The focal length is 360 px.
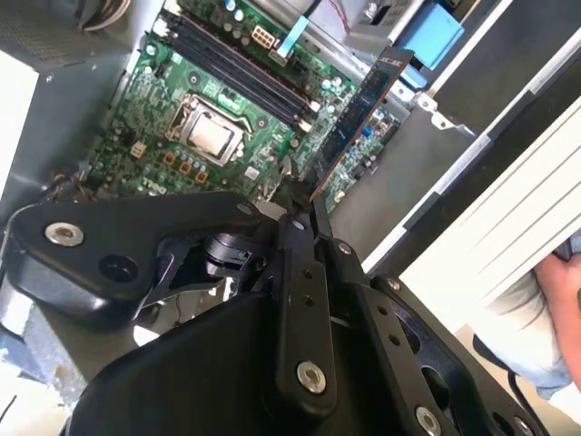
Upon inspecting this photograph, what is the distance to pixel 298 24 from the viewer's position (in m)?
0.304

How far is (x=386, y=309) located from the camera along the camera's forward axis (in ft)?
0.302

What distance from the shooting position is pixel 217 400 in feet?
0.195

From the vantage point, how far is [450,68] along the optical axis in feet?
0.687

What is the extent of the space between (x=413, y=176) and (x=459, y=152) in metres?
0.046

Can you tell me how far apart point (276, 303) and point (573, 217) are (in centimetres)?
51.4

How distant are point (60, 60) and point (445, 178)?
0.258 m

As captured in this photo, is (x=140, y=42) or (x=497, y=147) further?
(x=140, y=42)

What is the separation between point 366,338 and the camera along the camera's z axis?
0.081 m

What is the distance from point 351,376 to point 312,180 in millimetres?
96

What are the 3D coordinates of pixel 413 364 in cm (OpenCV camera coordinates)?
(2.6, 3.1, 7.6)

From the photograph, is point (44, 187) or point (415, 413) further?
point (44, 187)

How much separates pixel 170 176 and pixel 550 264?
87.2 cm

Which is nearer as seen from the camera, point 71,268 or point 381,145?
point 71,268

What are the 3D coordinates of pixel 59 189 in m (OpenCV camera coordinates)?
(-0.208, -0.025, 0.322)

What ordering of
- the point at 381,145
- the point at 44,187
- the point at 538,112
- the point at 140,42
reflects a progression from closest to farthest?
the point at 538,112, the point at 44,187, the point at 140,42, the point at 381,145

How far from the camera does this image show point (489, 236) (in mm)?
456

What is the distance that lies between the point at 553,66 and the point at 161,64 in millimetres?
299

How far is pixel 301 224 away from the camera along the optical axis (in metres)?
0.126

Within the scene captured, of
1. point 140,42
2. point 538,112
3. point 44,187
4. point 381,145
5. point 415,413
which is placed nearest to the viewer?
point 415,413

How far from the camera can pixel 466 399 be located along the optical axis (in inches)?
3.28

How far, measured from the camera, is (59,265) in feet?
0.206

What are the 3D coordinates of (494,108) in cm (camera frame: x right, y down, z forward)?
(12.9, -6.9, 22.5)
